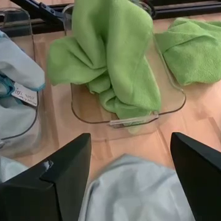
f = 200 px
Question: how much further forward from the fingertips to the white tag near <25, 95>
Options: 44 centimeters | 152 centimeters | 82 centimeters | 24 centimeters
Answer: 24 centimeters

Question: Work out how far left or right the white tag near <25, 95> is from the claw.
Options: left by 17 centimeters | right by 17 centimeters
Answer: left by 17 centimeters

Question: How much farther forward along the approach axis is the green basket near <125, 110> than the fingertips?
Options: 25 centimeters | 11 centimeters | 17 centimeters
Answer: 25 centimeters

